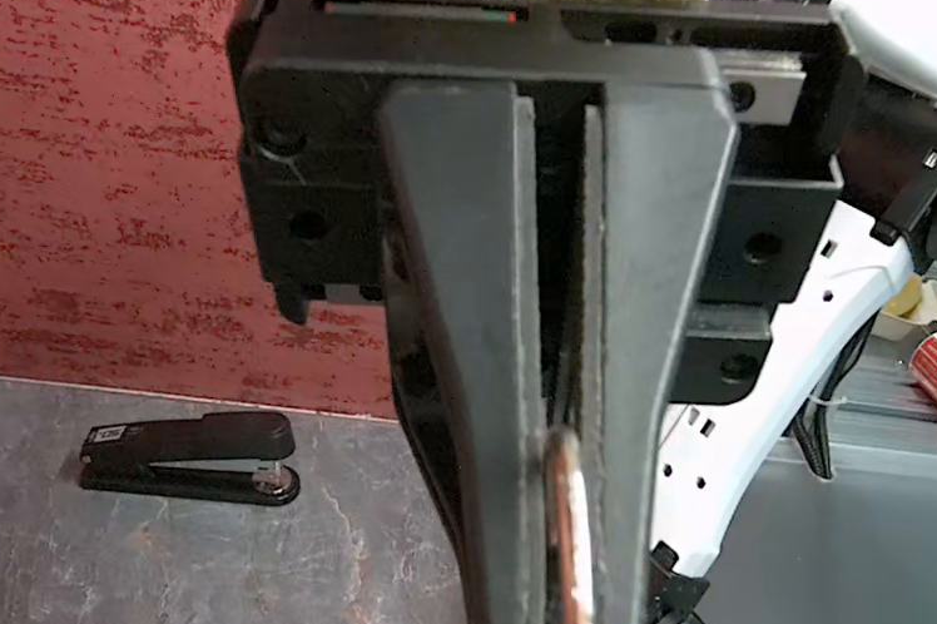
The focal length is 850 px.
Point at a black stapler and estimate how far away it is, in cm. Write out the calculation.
Position in the image: (216, 459)
Endpoints: (82, 449), (283, 459)
Apparent size = √((283 − 82)² + (459 − 449)²) = 201 px
Real size ≈ 13.9 cm
Distance = focal length × real size / apparent size = 850 × 13.9 / 201 = 58.8 cm
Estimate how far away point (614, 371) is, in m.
0.104
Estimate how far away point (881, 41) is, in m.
0.312
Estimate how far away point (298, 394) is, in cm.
78.7
